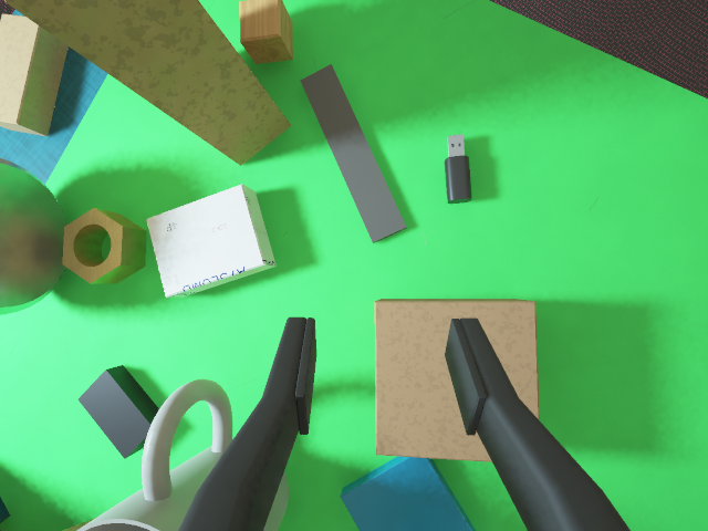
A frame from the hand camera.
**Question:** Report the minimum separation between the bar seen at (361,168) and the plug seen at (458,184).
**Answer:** 1 in

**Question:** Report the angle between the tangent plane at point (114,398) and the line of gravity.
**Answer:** 90°

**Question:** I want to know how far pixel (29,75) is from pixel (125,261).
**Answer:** 5 in

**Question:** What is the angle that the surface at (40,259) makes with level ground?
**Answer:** 90°

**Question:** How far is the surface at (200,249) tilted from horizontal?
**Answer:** 0°

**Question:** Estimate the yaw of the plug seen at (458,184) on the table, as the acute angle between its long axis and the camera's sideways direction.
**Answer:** 87°

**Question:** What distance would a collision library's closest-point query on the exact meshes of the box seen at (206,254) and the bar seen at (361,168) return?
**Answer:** 2 in

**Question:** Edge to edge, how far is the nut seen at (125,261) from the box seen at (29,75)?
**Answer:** 3 in

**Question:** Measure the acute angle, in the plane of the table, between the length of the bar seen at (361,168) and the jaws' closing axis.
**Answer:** 66°

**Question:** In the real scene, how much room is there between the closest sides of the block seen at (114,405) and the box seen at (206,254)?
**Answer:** 2 in

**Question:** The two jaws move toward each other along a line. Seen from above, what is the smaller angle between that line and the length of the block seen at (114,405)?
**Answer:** 45°

